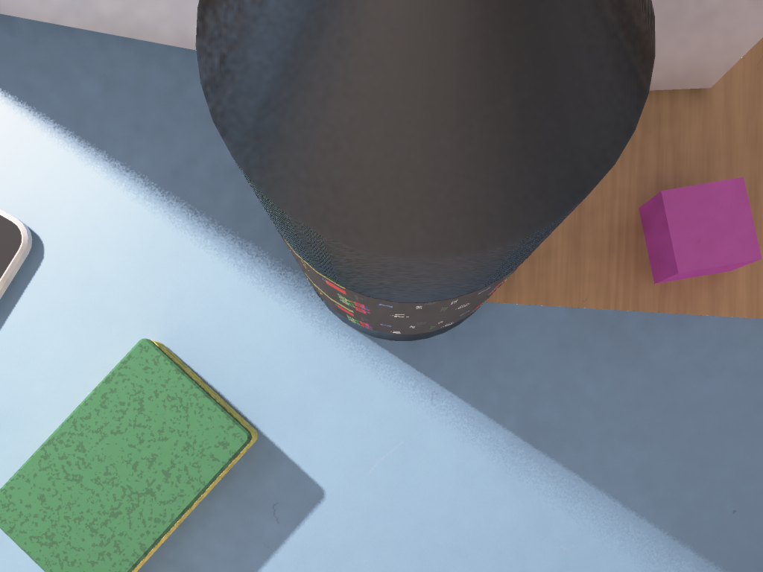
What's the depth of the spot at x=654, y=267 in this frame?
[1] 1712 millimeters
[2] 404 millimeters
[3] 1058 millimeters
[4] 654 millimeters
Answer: 2
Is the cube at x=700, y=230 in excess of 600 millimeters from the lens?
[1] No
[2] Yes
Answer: 1
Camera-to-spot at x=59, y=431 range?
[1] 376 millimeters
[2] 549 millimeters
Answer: 1
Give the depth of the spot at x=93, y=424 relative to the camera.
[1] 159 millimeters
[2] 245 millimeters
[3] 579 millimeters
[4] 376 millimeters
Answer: 4
